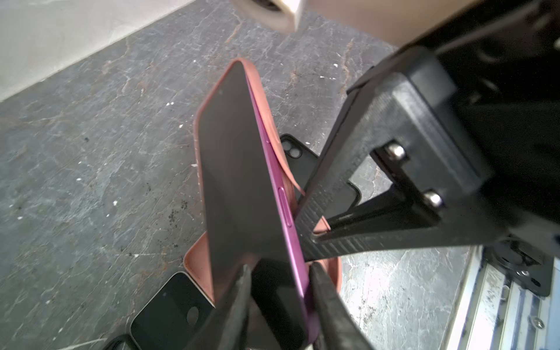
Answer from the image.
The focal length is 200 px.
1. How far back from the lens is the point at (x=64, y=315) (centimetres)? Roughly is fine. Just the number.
21
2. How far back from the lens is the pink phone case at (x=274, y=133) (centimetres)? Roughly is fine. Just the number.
11
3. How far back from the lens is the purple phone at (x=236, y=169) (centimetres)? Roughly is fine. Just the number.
11
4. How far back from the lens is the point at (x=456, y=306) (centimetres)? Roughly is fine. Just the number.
23
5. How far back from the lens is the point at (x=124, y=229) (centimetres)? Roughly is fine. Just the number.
25
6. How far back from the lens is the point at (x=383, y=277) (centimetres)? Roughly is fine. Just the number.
24
